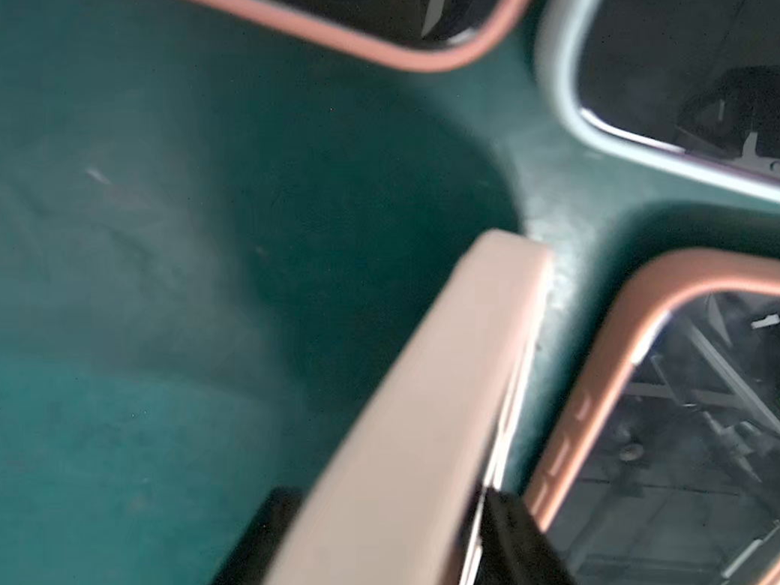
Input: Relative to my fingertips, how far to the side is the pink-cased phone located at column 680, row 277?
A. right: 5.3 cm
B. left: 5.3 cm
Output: A.
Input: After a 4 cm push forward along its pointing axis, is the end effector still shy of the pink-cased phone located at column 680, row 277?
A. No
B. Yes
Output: A.
